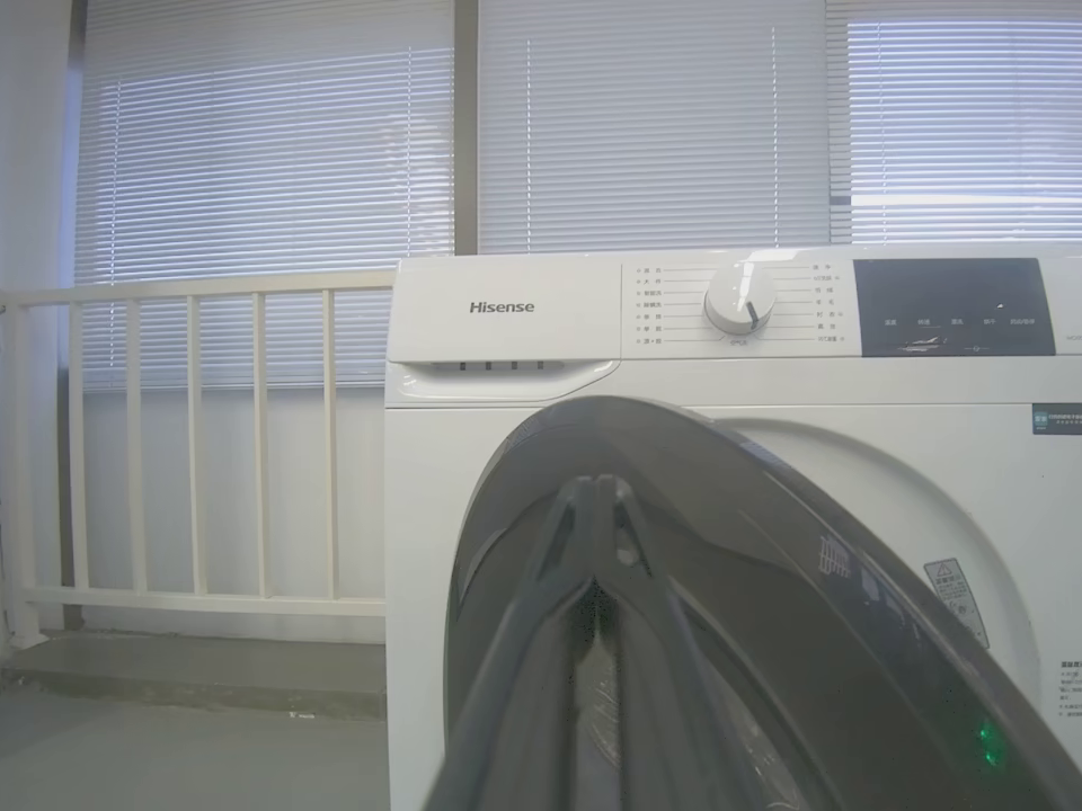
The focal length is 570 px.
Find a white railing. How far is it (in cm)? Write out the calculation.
Location: (117, 595)
Opposite edges: (193, 280), (209, 611)
Span in the image = √((209 − 193)² + (611 − 280)²) = 331 px
True span ≈ 69.5 cm
Depth = focal length × true span ÷ span in the image = 570 × 69.5 ÷ 331 = 119.7 cm
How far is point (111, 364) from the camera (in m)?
1.229
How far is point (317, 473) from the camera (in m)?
1.189
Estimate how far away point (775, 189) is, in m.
1.199
